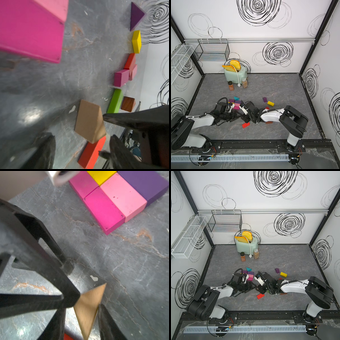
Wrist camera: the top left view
Q: Check: the tan triangle at pixel (88, 124) nearer than 2.7 inches to camera?
A: nope
Q: How far does the red brick at pixel (92, 152) lie from the point of view of this shot? In inches, please. Tell me briefly.
A: Close to 5.7 inches.
Q: Measure how far the tan triangle at pixel (88, 124) and the spot at (117, 142) are from each other. In inches, please. Tell me briefly.
A: approx 1.6 inches
